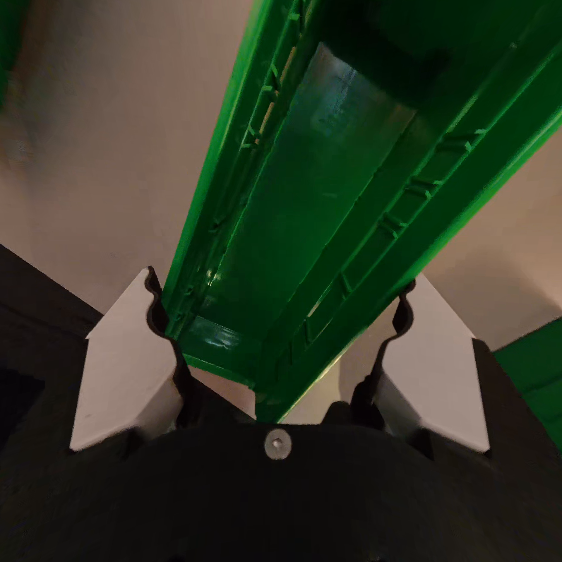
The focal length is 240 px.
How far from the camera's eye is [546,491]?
1.83 inches

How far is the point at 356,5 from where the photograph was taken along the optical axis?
0.126 metres

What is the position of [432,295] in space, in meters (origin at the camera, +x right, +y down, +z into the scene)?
(0.064, 0.006, 0.100)

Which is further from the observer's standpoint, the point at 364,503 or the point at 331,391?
the point at 331,391

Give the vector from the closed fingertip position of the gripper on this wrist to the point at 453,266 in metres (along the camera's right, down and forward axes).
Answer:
(0.157, 0.002, 0.063)

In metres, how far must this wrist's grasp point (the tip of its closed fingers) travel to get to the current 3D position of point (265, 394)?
0.120

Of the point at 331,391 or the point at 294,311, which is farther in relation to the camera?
the point at 331,391

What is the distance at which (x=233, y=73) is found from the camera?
0.084 metres

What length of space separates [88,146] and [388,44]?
0.708 ft

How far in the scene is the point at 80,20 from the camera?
14.6 cm

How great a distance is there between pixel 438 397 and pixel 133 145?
23.3 centimetres

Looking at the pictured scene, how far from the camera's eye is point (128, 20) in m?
0.145

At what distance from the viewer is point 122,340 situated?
7.7 centimetres

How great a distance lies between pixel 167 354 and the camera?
73 millimetres

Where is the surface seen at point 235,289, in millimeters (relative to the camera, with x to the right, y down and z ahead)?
(-42, 7, 218)

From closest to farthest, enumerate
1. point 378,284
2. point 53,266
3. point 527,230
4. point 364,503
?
point 364,503, point 378,284, point 527,230, point 53,266

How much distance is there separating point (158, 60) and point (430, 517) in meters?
0.240

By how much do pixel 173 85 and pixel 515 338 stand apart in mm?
389

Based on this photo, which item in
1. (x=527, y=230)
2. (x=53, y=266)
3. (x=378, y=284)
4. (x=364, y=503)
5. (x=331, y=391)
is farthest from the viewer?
(x=331, y=391)

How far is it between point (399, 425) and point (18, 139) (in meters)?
0.296

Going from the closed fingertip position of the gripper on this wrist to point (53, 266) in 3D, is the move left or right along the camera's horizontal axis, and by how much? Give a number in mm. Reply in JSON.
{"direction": "left", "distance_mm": 223}

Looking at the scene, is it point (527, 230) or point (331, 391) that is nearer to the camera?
point (527, 230)

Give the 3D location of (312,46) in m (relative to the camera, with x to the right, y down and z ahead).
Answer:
(0.018, -0.132, 0.132)

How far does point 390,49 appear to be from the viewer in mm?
137

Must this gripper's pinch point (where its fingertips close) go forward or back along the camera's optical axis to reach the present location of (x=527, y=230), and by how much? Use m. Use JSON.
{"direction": "forward", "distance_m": 0.045}

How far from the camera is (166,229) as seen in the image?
209 mm

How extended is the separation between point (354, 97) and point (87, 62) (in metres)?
0.176
